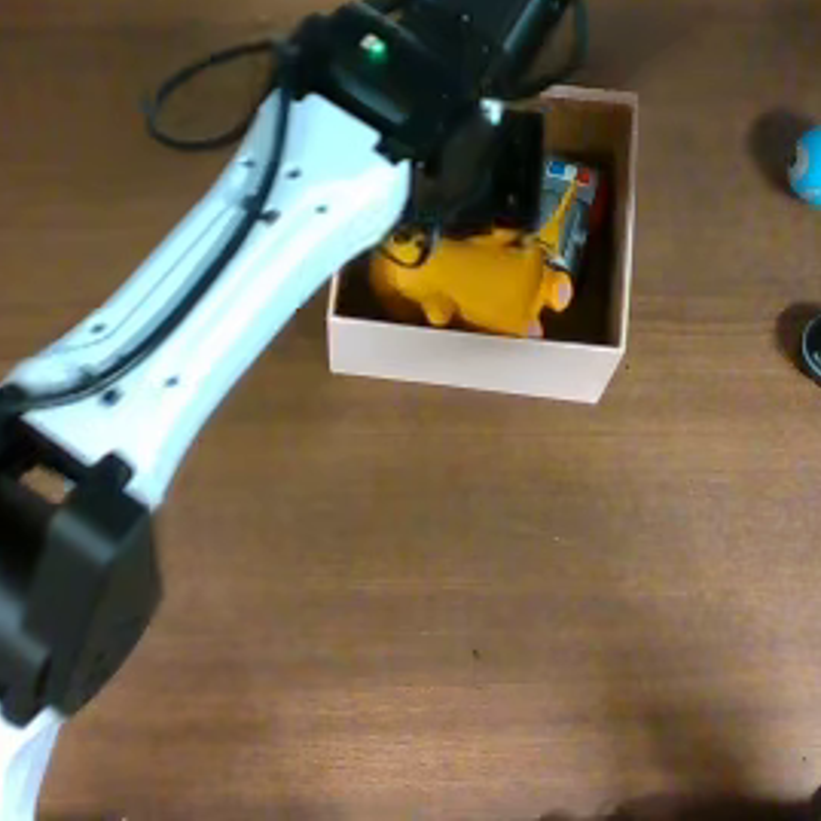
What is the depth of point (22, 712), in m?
0.523
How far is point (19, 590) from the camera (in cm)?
50.7
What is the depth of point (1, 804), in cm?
60.4
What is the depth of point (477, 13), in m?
0.628
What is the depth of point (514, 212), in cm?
73.7
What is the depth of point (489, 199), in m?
0.741
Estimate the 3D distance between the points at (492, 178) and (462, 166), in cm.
12.4
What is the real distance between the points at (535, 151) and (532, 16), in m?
0.107
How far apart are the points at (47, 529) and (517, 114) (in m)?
0.351
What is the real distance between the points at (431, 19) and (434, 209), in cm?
12.1
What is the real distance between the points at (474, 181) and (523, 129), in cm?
6.0
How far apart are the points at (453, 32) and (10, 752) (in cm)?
36.0
